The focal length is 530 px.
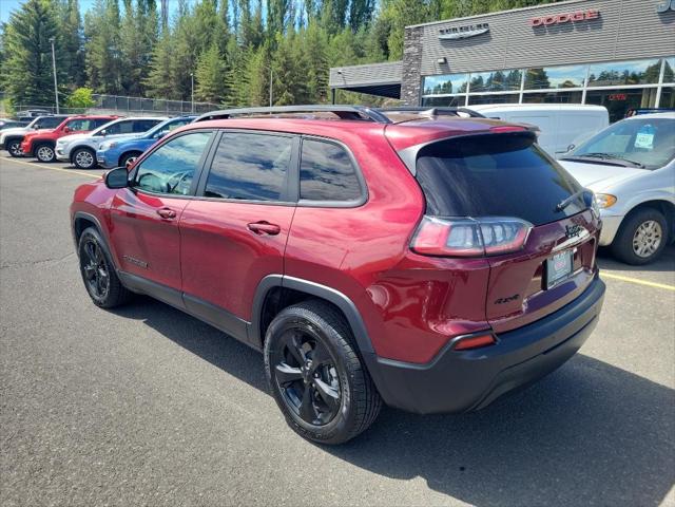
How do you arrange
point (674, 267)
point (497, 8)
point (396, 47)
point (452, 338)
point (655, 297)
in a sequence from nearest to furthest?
1. point (452, 338)
2. point (655, 297)
3. point (674, 267)
4. point (497, 8)
5. point (396, 47)

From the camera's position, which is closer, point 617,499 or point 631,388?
point 617,499

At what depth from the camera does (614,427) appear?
303 centimetres

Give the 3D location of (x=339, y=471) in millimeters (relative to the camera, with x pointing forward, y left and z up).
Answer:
(2652, -8, -1092)

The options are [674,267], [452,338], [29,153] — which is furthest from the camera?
[29,153]

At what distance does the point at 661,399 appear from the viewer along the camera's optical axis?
3.30 metres

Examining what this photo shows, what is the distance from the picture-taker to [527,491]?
98.3 inches

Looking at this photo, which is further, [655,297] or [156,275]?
[655,297]

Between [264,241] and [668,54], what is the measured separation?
17.9m

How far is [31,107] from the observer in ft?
170

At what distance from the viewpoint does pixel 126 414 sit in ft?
10.1

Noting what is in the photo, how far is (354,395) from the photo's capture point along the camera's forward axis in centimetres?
258

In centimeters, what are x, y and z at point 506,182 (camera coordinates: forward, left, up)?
(261, -83, 35)

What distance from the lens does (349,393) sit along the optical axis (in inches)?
102

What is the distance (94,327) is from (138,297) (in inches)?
26.7

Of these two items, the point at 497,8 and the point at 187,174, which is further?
the point at 497,8

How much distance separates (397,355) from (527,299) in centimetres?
68

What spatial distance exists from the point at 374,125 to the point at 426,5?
188 feet

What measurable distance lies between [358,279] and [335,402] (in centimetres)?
70

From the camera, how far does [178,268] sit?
3.62 metres

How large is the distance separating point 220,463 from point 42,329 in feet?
8.05

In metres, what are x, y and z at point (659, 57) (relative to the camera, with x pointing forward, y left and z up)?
(16.34, -9.96, 6.05)

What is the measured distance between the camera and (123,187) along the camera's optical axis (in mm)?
4172
